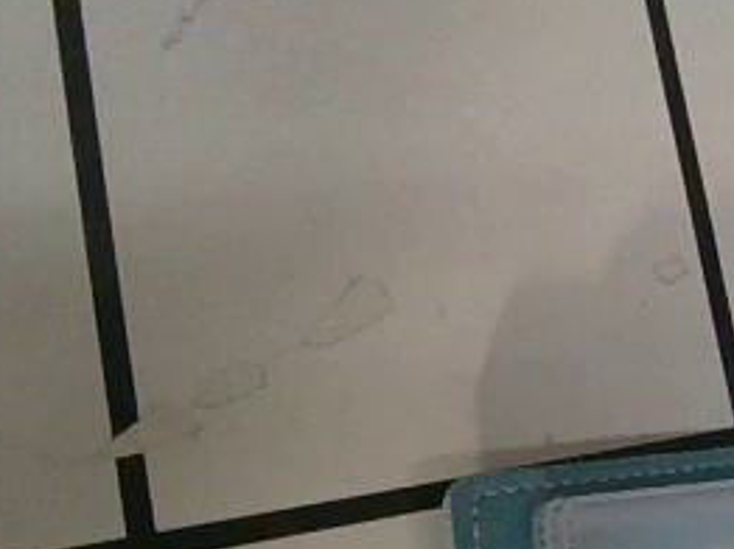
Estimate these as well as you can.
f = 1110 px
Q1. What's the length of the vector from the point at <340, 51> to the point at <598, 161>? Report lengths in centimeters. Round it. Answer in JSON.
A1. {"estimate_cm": 5}

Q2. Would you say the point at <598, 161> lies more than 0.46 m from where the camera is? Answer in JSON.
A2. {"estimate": false}

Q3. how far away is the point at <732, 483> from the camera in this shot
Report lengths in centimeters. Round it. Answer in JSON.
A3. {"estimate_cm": 17}

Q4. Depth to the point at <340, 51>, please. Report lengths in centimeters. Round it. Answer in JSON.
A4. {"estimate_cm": 18}

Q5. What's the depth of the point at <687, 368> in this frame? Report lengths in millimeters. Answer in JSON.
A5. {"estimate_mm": 182}

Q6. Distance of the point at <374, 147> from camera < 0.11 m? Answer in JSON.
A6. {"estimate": false}

